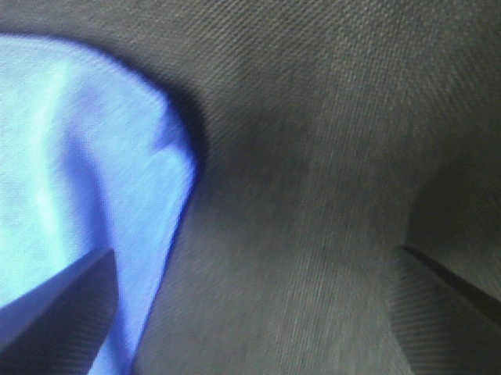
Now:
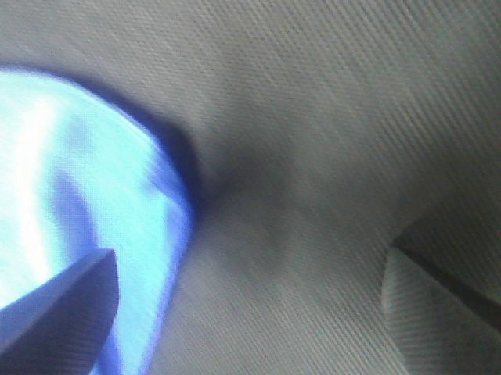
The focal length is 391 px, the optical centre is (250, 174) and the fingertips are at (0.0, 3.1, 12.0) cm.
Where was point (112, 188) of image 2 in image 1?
[121, 150]
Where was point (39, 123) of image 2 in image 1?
[50, 89]
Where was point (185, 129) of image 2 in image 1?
[192, 92]
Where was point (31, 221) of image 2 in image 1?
[43, 183]
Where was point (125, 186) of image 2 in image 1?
[134, 148]
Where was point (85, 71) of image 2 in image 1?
[96, 38]
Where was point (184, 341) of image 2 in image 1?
[183, 290]
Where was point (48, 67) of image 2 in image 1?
[59, 35]
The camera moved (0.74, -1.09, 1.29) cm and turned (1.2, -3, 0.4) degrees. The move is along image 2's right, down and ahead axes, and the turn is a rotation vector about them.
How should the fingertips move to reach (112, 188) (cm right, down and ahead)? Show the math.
Same point in image 1: (121, 150)
Lens distortion: small
Without the rotation = (121, 150) rotated by (-1.2, 3, -0.4) degrees = (143, 159)
Shift in x = 143 − 112 = 31 px
Pixels from centre = 143 − 250 = -107 px
Depth = (focal length × move right − pixels from centre × move ahead) ÷ shift = (391 × 0.74 − (-107) × 1.29) ÷ 31 = (289.34 − (-138.03)) ÷ 31 = 427.37 ÷ 31 = 13.8 cm
Right of the camera = (x − centre x) × depth ÷ focal length = (112 − 250) × 13.8 ÷ 391 = -4.9 cm
Down from the camera = (y − centre y) × depth ÷ focal length = (188 − 174) × 13.8 ÷ 391 = 0.5 cm
Offset = (right, down, depth) − fingertips = (-4.9, 0.5, 13.8) − (0.0, 3.1, 12.0) = (-4.9, -2.6, 1.8) cm
If I closed now, would that point be between the fingertips? no
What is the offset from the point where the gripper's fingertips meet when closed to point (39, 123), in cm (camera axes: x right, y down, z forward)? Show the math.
Same point in image 1: (50, 89)
Lens distortion: small
Without the rotation = (50, 89) rotated by (-1.2, 3, -0.4) degrees = (75, 101)
Shift in x = 75 − 39 = 36 px
Pixels from centre = 75 − 250 = -175 px
Depth = (focal length × move right − pixels from centre × move ahead) ÷ shift = (391 × 0.74 − (-175) × 1.29) ÷ 36 = (289.34 − (-225.75)) ÷ 36 = 515.09 ÷ 36 = 14.3 cm
Right of the camera = (x − centre x) × depth ÷ focal length = (39 − 250) × 14.3 ÷ 391 = -7.7 cm
Down from the camera = (y − centre y) × depth ÷ focal length = (123 − 174) × 14.3 ÷ 391 = -1.9 cm
Offset = (right, down, depth) − fingertips = (-7.7, -1.9, 14.3) − (0.0, 3.1, 12.0) = (-7.7, -5.0, 2.3) cm
If I closed now, would that point be between the fingertips? no
